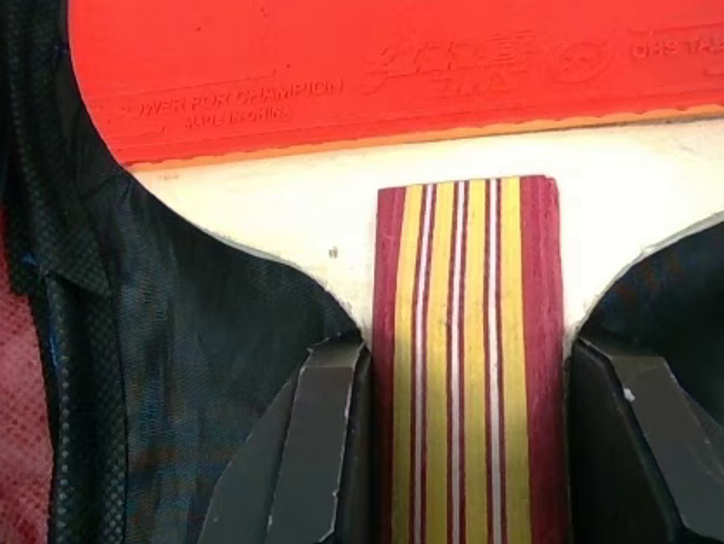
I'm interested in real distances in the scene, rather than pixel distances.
Query: Measure the straight-line distance from the point at [471, 14] to the point at [42, 35].
Result: roughly 86 mm
Query: Ranking the point at [471, 14] and the point at [652, 543] by distance from the camera, which comes out farther?
Result: The point at [471, 14], I'd say.
Query: How far off is the point at [323, 272] from whoever took this picture?
Result: Around 98 mm.
Query: The point at [42, 35] and the point at [148, 428]: which is further from the camera?
Result: The point at [42, 35], it's more distant.
Query: Estimate the camera's range to the point at [414, 181].
Result: Somewhere near 100 mm.
Query: Please report the distance between the lens and the point at [709, 215].
Result: Approximately 90 mm.
Query: Straight-line distance, the point at [323, 272] to the point at [709, 215]?
Result: Looks like 53 mm.
